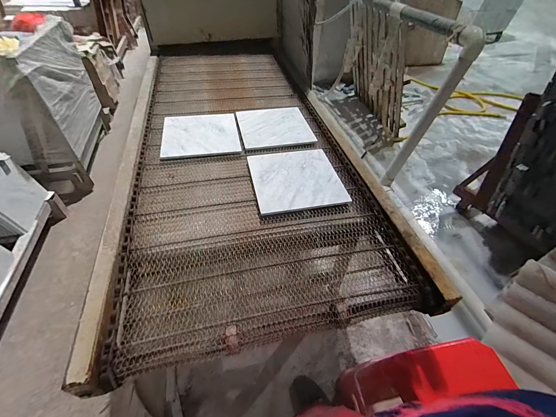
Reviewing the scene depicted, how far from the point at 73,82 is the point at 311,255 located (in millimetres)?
1981

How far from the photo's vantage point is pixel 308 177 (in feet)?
3.15

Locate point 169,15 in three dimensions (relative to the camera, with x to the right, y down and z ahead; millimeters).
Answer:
(-669, -1192, 1690)

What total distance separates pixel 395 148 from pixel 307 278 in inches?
76.72

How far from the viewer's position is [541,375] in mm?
1080

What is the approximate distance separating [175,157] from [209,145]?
133 millimetres

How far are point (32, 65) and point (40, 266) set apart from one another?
40.68 inches

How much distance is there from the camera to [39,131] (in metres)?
1.51

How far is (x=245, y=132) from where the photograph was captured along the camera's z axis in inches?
44.95

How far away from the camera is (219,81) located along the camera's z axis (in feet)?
4.95

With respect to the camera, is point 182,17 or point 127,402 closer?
point 127,402

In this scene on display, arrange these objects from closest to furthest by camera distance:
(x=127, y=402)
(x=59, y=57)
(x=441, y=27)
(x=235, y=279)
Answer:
(x=235, y=279)
(x=127, y=402)
(x=441, y=27)
(x=59, y=57)

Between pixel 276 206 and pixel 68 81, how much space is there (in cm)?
175.2

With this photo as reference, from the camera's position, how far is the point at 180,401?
42.82 inches

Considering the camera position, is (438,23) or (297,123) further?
(438,23)

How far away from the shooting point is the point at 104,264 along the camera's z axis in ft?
2.28

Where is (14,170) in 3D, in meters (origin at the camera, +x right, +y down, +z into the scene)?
(-1.356, -0.195, 1.405)

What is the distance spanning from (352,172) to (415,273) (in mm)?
423

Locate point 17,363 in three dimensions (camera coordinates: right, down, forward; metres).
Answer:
(-1.100, 0.655, 1.152)

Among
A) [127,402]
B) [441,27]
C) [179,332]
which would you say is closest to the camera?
[179,332]

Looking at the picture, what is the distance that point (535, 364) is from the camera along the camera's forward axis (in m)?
1.09

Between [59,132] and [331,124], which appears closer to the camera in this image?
[331,124]

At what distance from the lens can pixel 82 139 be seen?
1.77 m
